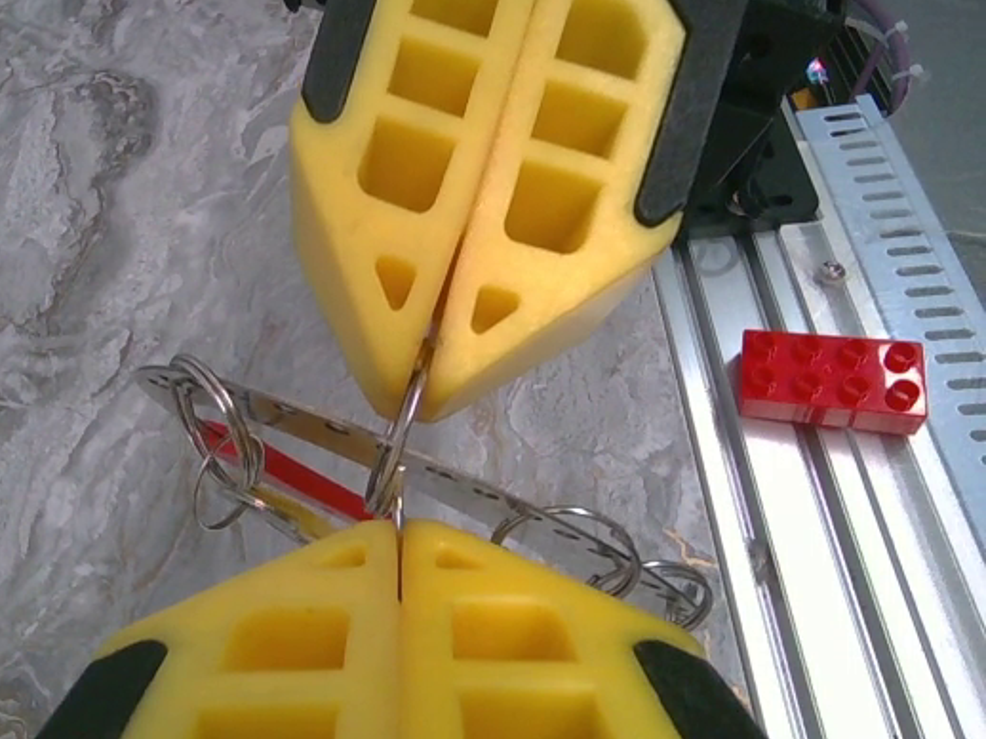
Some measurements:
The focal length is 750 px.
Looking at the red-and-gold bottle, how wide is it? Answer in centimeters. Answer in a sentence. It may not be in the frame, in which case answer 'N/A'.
N/A
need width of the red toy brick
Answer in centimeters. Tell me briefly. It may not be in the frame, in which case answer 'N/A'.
3.6 centimeters, roughly.
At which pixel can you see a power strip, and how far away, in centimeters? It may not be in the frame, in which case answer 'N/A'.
N/A
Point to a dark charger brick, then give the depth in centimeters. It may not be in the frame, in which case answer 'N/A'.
N/A
